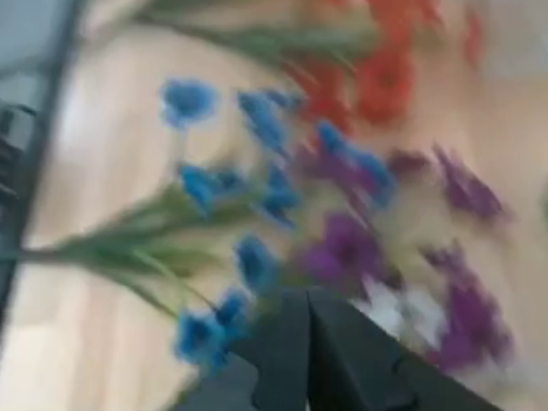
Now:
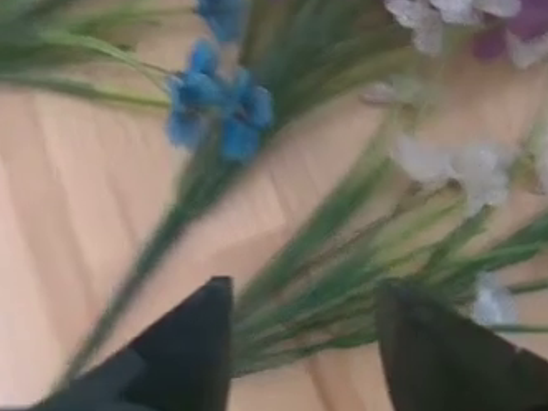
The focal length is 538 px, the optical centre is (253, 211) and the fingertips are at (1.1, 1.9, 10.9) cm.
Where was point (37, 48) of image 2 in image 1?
[132, 258]
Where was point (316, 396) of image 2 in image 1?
out of view
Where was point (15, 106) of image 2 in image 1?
[104, 295]
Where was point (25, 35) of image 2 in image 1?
[127, 248]
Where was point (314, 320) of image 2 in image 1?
out of view
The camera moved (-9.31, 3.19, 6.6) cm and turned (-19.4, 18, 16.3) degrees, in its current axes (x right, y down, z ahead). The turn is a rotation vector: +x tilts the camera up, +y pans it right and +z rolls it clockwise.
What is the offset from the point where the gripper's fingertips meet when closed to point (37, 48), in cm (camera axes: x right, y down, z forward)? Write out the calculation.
Same point in image 1: (132, 258)
Lens distortion: small
With the camera's turn undone = (132, 258) rotated by (19.4, -18, -16.3) degrees = (-76, 133)
Parallax in x = -76 - 37 = -113 px
Pixels from centre = -76 - 253 = -329 px
Depth = (focal length × move right - pixels from centre × move ahead) / parallax = (538 × (-9.31) - (-329) × 6.6) / (-113) = (-5008.78 - (-2171.4)) / (-113) = -2837.38 / (-113) = 25.1 cm
Right of the camera ≈ -10.2 cm
Down from the camera ≈ -7.7 cm
From the fingertips = (right, down, depth) - fingertips = (-10.2, -7.7, 25.1) - (1.1, 1.9, 10.9) = (-11.3, -9.6, 14.2) cm
Between the fingers? no
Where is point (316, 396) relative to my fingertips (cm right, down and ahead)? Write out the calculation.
Same point in image 1: out of view, so can't triangulate
Estimated depth ≈ 22.8 cm
Right of the camera = (x - centre x) × depth / focal length = (316 - 253) × 22.8 / 538 = 2.7 cm
Down from the camera = (y - centre y) × depth / focal length = (396 - 211) × 22.8 / 538 = 7.8 cm
From the fingertips = (right, down, depth) - fingertips = (2.7, 7.8, 22.8) - (1.1, 1.9, 10.9) = (1.6, 5.9, 11.9) cm
Between the fingers? no
